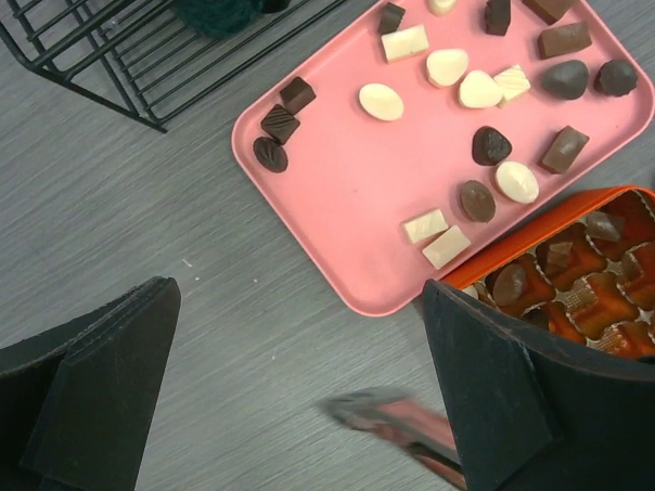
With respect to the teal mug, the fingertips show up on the right side of the frame.
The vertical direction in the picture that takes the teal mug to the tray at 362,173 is down.
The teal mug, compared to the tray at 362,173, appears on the left side in the image.
